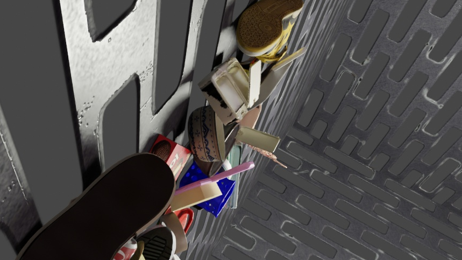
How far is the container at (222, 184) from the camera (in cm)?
121.3
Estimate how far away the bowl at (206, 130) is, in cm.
95.7
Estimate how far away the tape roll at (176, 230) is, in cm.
113.6
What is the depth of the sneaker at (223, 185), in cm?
133.7
